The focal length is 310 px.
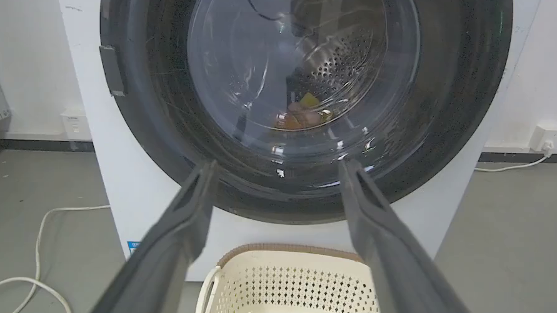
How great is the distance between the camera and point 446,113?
0.406m

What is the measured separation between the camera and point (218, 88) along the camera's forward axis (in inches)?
17.63

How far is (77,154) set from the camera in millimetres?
1102

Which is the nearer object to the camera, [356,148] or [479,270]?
[356,148]

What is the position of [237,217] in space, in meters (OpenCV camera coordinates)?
(-0.072, 0.109, 0.544)

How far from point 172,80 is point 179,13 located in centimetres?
8.5

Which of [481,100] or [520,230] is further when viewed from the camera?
[520,230]

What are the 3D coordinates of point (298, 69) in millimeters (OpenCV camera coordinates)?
(29, -128, 447)

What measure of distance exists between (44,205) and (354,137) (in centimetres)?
89.2

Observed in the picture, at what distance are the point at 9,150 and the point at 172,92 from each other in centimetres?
110.7

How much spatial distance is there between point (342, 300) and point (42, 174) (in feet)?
3.299

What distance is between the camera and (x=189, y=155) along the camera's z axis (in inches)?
17.35

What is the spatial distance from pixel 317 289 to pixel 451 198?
29.8 cm

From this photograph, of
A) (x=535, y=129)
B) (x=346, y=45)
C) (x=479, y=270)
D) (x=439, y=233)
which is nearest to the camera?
(x=346, y=45)

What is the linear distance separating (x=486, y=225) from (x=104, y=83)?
0.984 meters

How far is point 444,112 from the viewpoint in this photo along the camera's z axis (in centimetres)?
40.6

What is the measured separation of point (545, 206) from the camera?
93.0 centimetres

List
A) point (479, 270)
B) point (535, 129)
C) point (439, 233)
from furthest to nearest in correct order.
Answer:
point (535, 129) → point (479, 270) → point (439, 233)

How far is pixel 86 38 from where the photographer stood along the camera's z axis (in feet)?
1.261

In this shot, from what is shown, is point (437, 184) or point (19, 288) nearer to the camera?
point (437, 184)

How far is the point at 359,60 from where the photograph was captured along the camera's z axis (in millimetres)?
437

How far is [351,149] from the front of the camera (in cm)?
47.5

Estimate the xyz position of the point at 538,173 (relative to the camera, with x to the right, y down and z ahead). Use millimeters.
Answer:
(958, 63, 1086)
